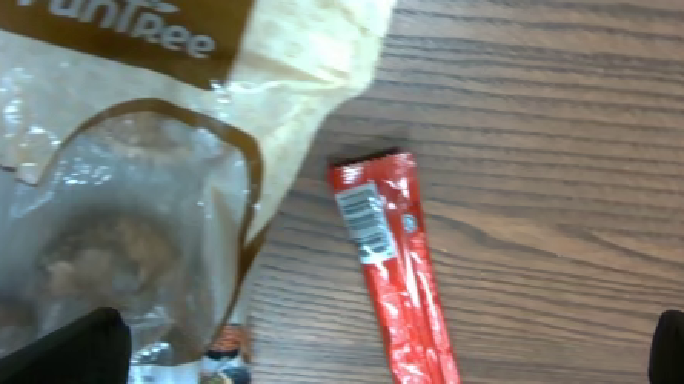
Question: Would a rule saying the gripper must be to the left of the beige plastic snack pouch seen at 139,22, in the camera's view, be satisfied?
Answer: no

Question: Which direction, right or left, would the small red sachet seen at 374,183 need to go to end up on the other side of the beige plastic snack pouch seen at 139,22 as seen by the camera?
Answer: left

